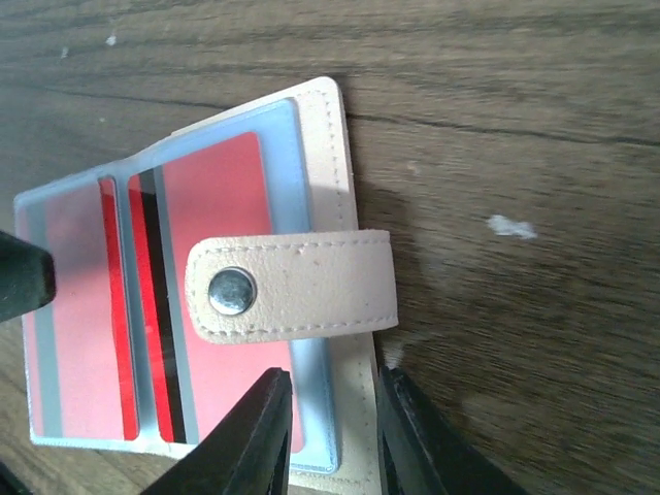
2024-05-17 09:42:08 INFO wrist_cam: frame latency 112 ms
Estimate how far from the lens the spot at (175, 331) is. Give it in inches. Answer in JSON.
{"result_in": 4.7}
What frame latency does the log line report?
112 ms
which one is more distant the spot at (456, 46) or the spot at (116, 405)
Answer in JSON.
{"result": "spot at (116, 405)"}
Out of the red cards at (223, 207) and the strap at (298, 287), which is closer in? Answer in JSON.
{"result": "strap"}
Looking at this photo, what's the depth of the spot at (466, 413) (inches)? Answer in JSON.
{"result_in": 3.5}
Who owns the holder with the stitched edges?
I can't tell from the photo who owns it.
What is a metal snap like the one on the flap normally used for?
It is normally used to fasten a flap closed.
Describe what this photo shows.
A small pale holder with stitched edges lies open on a dark wood-grain surface, with red and pink card-like pieces in clear blue-tinted sleeves. A flap with a round metal snap reaches over it. Black gripper fingers come in from the bottom of the picture, and another dark object is at the left edge.
